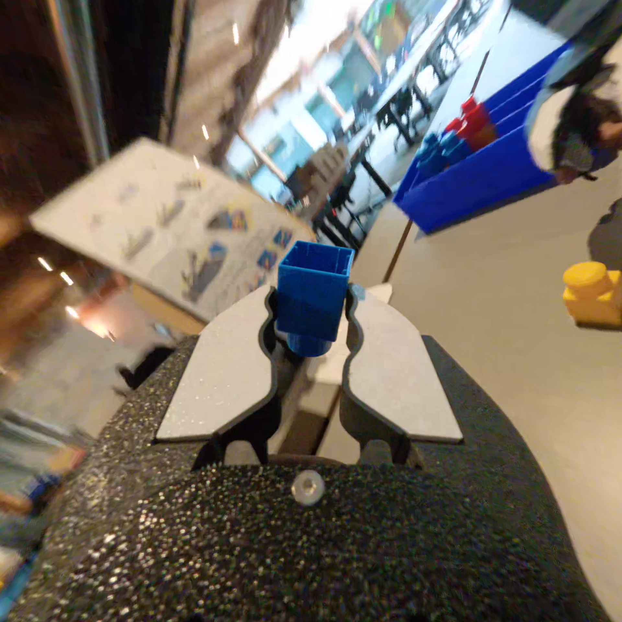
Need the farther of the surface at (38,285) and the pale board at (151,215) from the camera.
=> The surface at (38,285) is further.
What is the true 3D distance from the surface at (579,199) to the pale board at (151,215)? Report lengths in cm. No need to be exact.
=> It comes to 67cm.
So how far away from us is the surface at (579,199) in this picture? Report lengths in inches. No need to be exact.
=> 13in or so.
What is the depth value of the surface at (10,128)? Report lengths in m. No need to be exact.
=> I'd say 2.44m.
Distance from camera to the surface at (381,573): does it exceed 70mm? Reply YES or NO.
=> NO
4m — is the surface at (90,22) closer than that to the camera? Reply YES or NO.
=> YES
